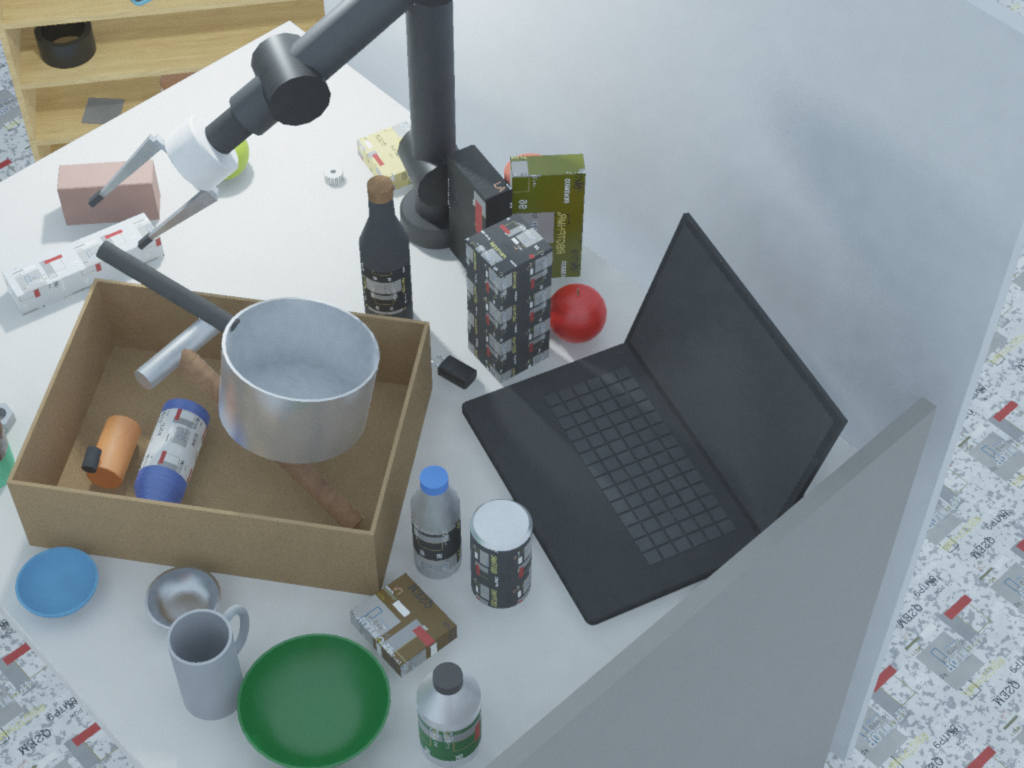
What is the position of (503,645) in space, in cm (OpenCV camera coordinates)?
(-0.9, 28.1, 187.7)

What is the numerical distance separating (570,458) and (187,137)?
571 mm

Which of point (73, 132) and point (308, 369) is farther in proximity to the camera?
point (73, 132)

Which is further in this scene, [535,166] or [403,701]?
[535,166]

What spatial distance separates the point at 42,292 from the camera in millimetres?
2159

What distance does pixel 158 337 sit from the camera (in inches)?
82.99

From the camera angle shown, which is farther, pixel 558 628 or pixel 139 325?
pixel 139 325

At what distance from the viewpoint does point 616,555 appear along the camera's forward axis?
1.936 m

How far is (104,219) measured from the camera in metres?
2.264

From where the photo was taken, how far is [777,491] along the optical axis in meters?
1.914

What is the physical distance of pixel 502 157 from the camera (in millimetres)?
2434

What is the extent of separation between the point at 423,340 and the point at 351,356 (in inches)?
3.31

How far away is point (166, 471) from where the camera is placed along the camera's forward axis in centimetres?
194.9

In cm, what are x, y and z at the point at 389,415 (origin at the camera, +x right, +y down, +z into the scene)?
(-14.5, 3.7, 207.0)

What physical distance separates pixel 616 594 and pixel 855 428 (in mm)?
433

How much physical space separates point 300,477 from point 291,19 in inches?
54.93

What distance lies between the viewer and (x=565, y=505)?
6.491 feet

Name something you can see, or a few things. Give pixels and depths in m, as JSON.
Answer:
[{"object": "bottle", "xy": [436, 525], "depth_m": 1.848}, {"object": "block", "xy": [116, 203], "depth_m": 2.244}]
